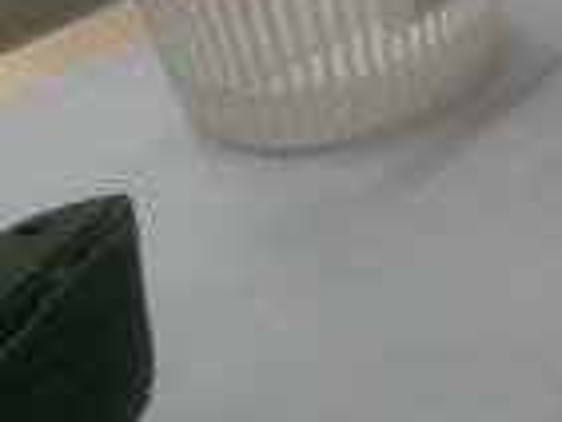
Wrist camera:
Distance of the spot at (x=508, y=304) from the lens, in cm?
It's about 25.5 centimeters away.
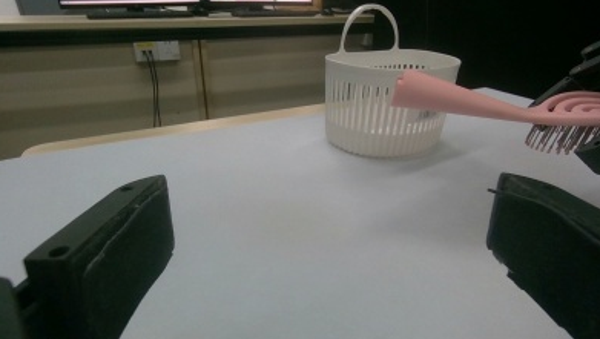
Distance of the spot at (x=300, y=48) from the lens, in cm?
It's about 160.1 centimeters away.
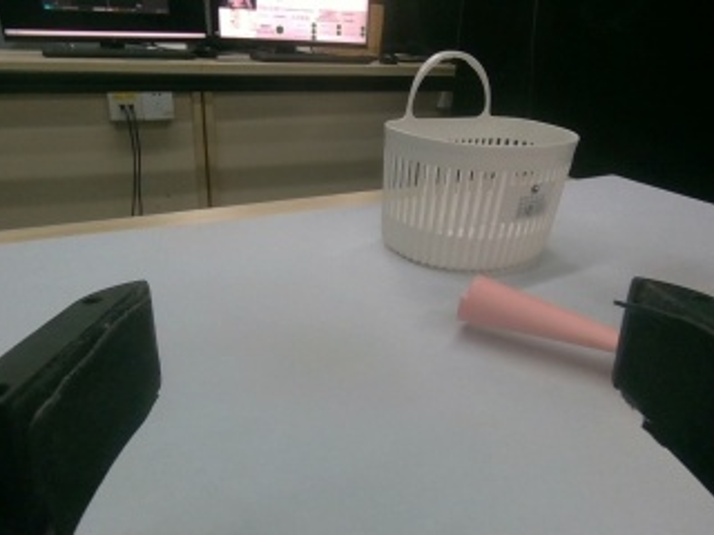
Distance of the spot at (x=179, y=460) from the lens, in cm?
It's about 20.2 centimeters away.
